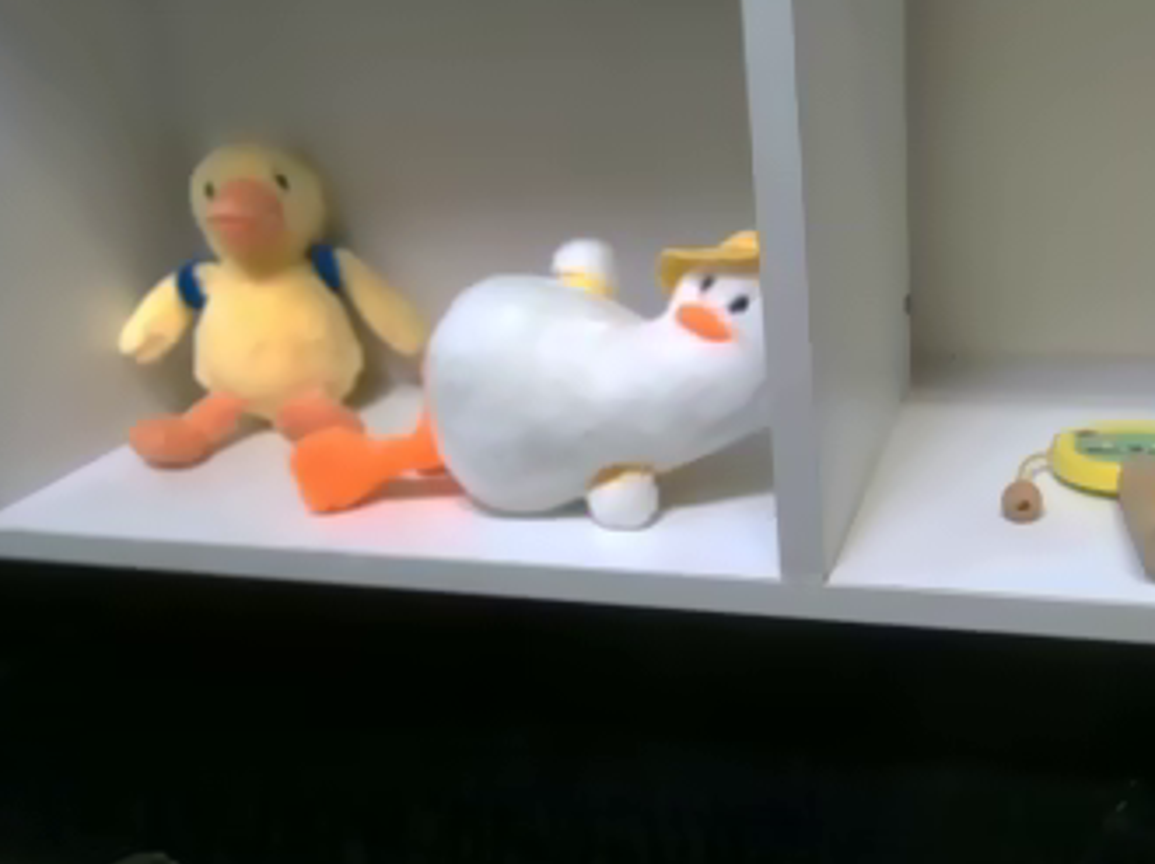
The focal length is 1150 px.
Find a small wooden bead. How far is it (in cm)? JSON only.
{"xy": [1020, 501], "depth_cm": 34.3}
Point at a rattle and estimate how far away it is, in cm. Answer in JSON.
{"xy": [1139, 459], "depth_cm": 35.4}
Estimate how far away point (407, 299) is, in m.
0.490
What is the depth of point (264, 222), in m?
0.444
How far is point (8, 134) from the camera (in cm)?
40.9
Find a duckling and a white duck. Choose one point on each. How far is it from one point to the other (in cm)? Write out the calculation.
Duckling: pixel (274, 295), depth ~ 44.9 cm
White duck: pixel (593, 397), depth ~ 34.2 cm
Difference in the image plane ~ 14.9 cm
Depth difference = 44.9 - 34.2 = 10.7 cm
Distance = sqrt(difference in the image plane**2 + depth difference**2) = sqrt(14.9**2 + 10.7**2) = 18.3 cm
